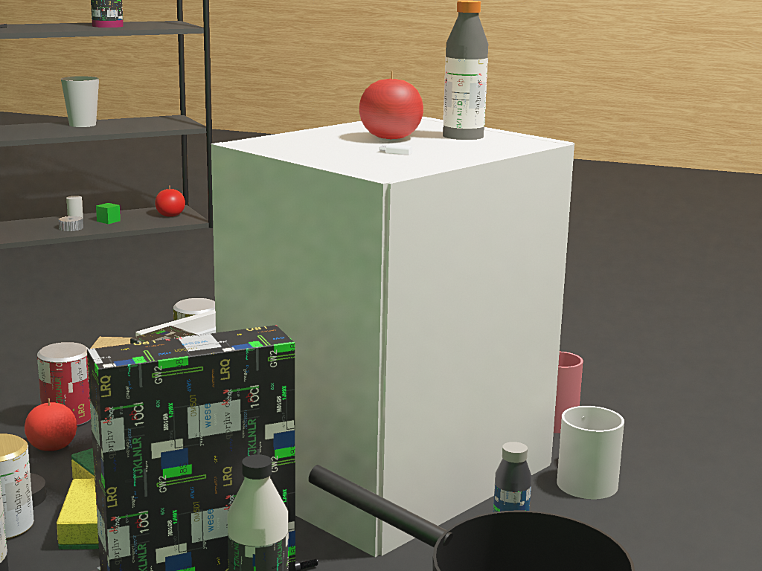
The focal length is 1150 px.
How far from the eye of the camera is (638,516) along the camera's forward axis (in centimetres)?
147.5

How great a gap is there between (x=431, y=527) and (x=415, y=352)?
0.216 metres

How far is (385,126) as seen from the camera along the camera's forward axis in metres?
1.441

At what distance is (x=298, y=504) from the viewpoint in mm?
1450

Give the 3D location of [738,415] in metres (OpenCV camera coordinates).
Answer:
(0.552, 0.202, 1.782)

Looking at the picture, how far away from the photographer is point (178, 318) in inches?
73.75

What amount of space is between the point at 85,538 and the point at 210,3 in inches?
111.79

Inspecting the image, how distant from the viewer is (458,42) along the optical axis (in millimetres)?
1449

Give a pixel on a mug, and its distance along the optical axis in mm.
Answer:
(590, 452), 1496 mm

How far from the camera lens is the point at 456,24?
1.455 m

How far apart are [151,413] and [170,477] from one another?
0.077 meters

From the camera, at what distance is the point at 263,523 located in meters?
1.159

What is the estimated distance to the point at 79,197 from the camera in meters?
2.763

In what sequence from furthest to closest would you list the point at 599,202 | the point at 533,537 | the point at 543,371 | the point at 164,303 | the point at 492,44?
the point at 492,44, the point at 599,202, the point at 164,303, the point at 543,371, the point at 533,537

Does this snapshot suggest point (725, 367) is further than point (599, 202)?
No

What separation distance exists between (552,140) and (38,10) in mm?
3105

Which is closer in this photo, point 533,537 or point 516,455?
point 533,537

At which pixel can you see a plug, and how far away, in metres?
[396,149], 1.381 metres

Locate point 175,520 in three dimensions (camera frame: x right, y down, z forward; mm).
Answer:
(-213, 244, 1195)
